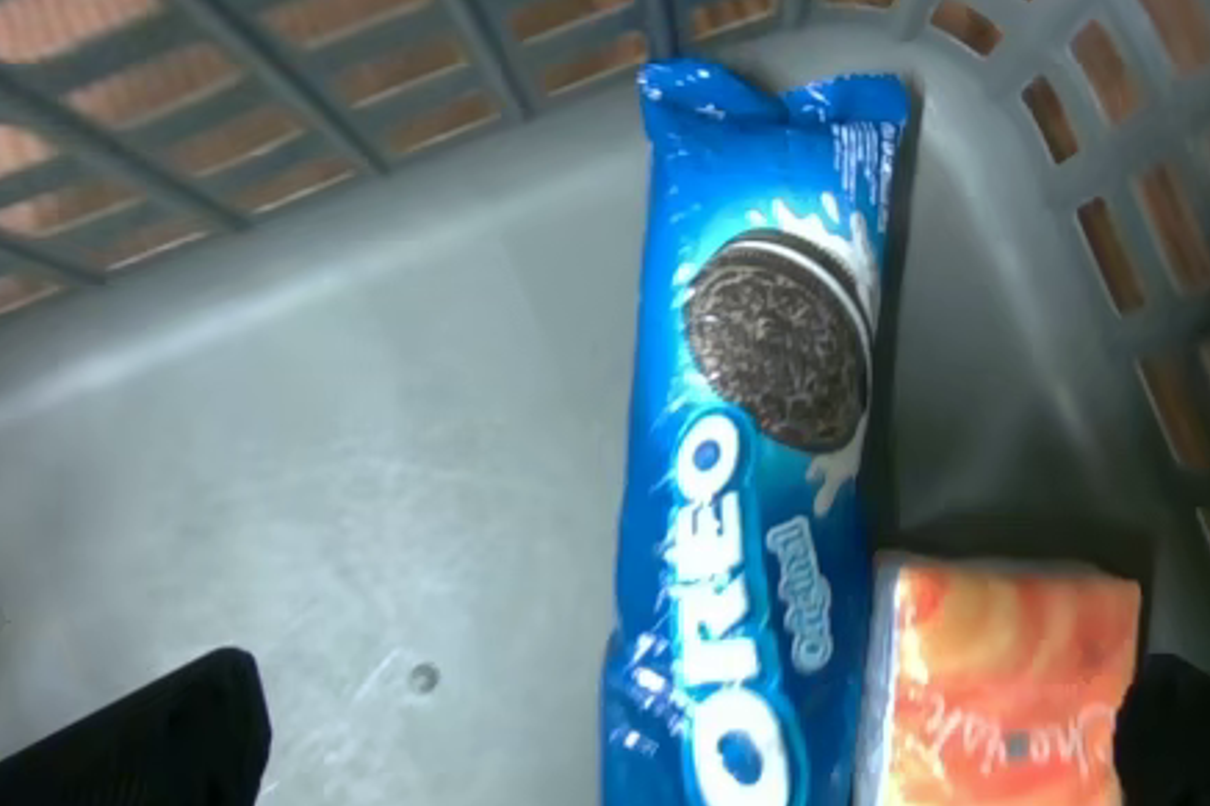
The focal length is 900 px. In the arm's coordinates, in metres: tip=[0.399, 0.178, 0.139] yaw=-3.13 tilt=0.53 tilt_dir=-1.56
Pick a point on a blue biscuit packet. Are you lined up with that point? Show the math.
Blue biscuit packet: at (729, 693)
Where the gripper would land: (680, 579)
Offset right in the image ~ 0.011 m
Offset up in the image ~ -0.024 m
Image right, in the arm's axes = (cos(yaw), sin(yaw)) = (cos(-3.13), sin(-3.13)) = (-1.000, -0.012)
Image up, in the arm's axes = (-sin(yaw), cos(yaw)) = (0.012, -1.000)
Move = offset right * image right + offset up * image up = 0.011 * (-1.000, -0.012) + (-0.024) * (0.012, -1.000) = (-0.011, 0.024) m
New position = tip + move = (0.399, 0.178) + (-0.011, 0.024) = (0.388, 0.202) m
Distance to move = sqrt((-0.011)**2 + 0.024**2) = 0.026 m
Lined up (within 0.02 m)? 0.026 >= 0.02, so no
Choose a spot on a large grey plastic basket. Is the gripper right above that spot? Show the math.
Large grey plastic basket: at (264, 444)
Where the gripper would land: (680, 579)
Offset right in the image ~ -0.103 m
Offset up in the image ~ 0.027 m
Image right, in the arm's axes = (cos(yaw), sin(yaw)) = (cos(-3.13), sin(-3.13)) = (-1.000, -0.012)
Image up, in the arm's axes = (-sin(yaw), cos(yaw)) = (0.012, -1.000)
Move = offset right * image right + offset up * image up = -0.103 * (-1.000, -0.012) + 0.027 * (0.012, -1.000) = (0.103, -0.026) m
New position = tip + move = (0.399, 0.178) + (0.103, -0.026) = (0.502, 0.152) m
Distance to move = sqrt(0.103**2 + (-0.026)**2) = 0.106 m
Lined up (within 0.02 m)? 0.106 >= 0.02, so no
